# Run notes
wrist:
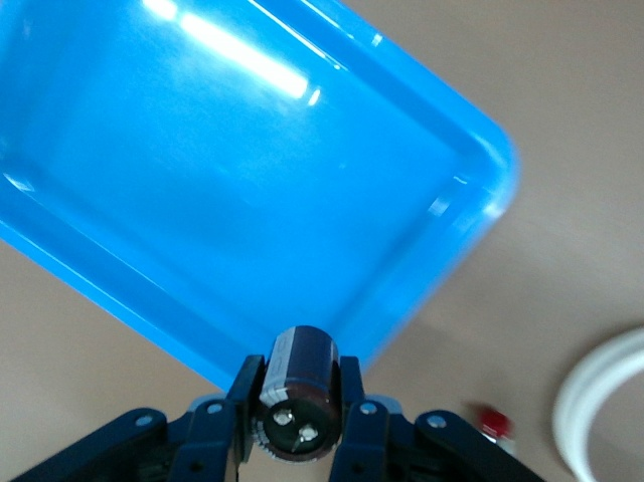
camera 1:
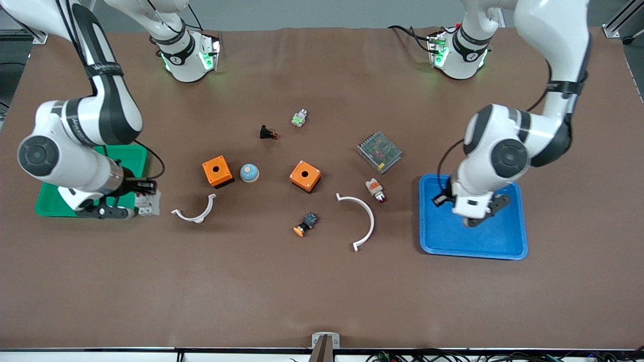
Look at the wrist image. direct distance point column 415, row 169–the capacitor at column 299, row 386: 0.193 m.
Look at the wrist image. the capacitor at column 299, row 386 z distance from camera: 0.123 m.
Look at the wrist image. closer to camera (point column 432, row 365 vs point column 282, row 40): Point column 282, row 40.
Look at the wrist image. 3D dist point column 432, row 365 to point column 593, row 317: 0.123 m.
